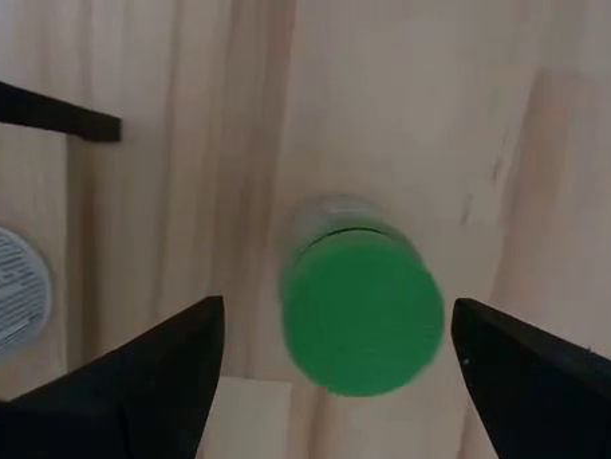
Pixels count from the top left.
Measured from the fingertips, the green cap near column 361, row 316 is 0.006 m away.
